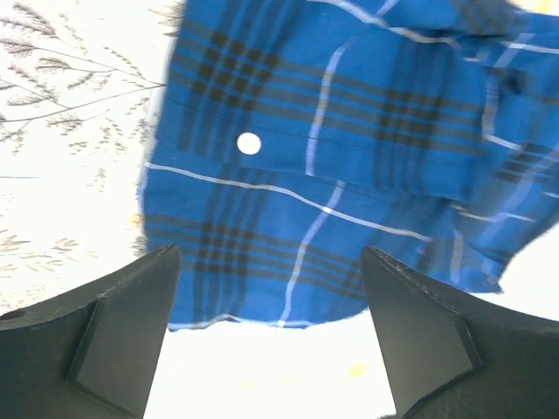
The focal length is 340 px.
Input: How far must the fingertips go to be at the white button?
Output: 8.2 centimeters.
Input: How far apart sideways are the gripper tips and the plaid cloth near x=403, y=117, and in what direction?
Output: 8.8 centimeters to the right.
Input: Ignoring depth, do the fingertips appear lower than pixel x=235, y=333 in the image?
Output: No.
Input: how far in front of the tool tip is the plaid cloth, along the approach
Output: 11.3 centimeters.
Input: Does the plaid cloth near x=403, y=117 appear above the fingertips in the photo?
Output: Yes.
